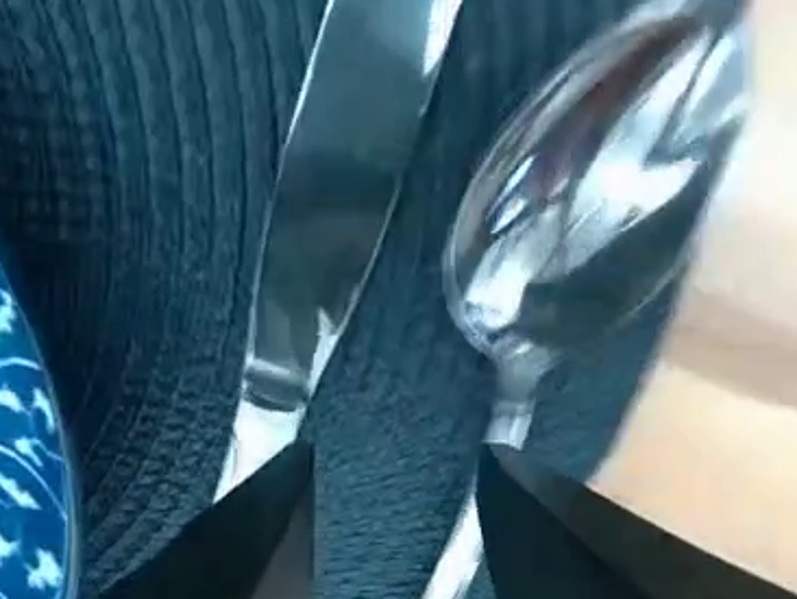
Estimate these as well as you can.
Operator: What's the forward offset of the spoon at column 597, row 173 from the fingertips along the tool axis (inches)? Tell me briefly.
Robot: 0.6 inches or so.
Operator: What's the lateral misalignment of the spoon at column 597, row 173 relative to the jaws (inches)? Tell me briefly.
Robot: That's 1.2 inches right.
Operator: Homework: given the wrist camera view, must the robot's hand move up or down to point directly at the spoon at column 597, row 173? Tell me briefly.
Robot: Shift up, then it points at the spoon at column 597, row 173.
